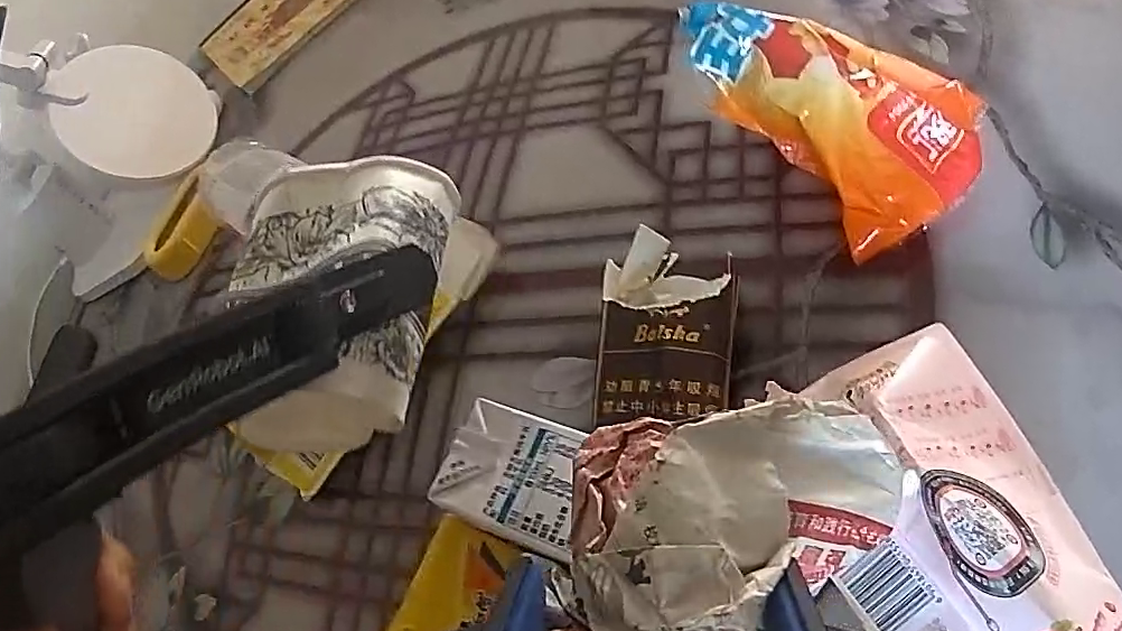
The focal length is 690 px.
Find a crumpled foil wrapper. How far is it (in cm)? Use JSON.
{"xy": [693, 539], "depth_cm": 11.7}
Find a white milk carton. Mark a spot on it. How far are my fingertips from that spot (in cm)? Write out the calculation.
Where the fingertips would meet: pixel (656, 599), depth ≈ 12.9 cm
White milk carton: pixel (514, 484), depth ≈ 20.2 cm
Forward = object depth - fingertip depth = 20.2 - 12.9 = 7.3 cm
Right of the fingertips ≈ -4.2 cm
Down from the fingertips ≈ -1.4 cm
Straight-line distance = √(forward² + right² + down²) = √(7.3² + (-4.2)² + (-1.4)²) = 8.5 cm
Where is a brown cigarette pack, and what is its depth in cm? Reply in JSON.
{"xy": [666, 351], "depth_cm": 23.7}
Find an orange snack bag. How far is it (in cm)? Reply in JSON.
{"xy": [839, 127], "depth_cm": 23.7}
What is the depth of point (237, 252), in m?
0.38
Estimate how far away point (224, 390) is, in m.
0.10
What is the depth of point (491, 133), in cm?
35.2
